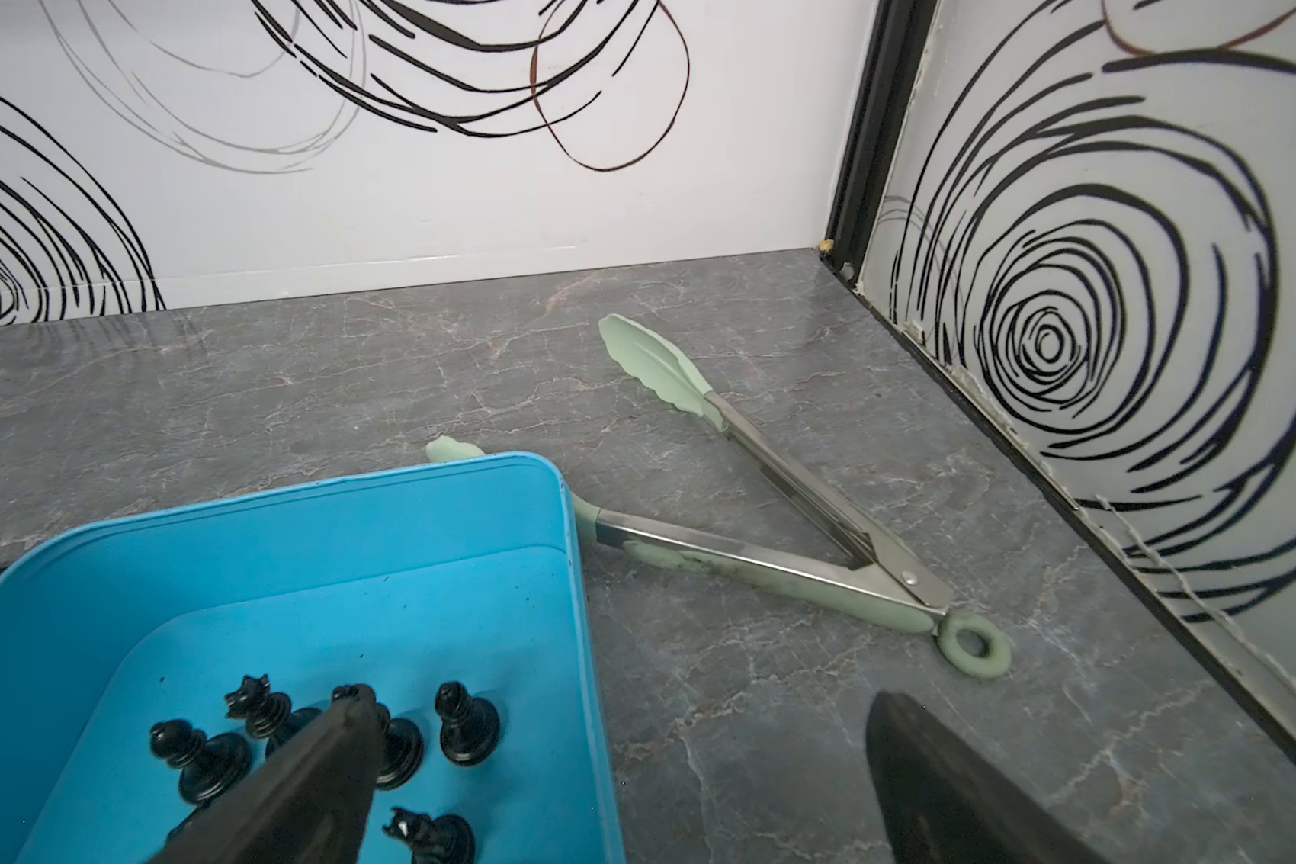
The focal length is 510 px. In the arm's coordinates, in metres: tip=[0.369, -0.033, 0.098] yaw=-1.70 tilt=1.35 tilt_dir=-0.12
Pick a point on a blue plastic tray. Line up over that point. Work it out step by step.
Blue plastic tray: pixel (302, 497)
Spot straight below the gripper: (628, 854)
Offset right in the image ≈ -0.115 m
Offset up in the image ≈ 0.089 m
Image right, in the arm's axes = (cos(yaw), sin(yaw)) = (cos(-1.70), sin(-1.70)) = (-0.129, -0.992)
Image up, in the arm's axes = (-sin(yaw), cos(yaw)) = (0.992, -0.129)
Move = offset right × image right + offset up × image up = -0.115 × (-0.129, -0.992) + 0.089 × (0.992, -0.129) = (0.103, 0.103) m
Target = tip + move = (0.369, -0.033) + (0.103, 0.103) = (0.472, 0.070) m
Distance to move = √(0.103² + 0.103²) = 0.146 m
Lined up already (within 0.02 m)? 0.146 ≥ 0.02, so no
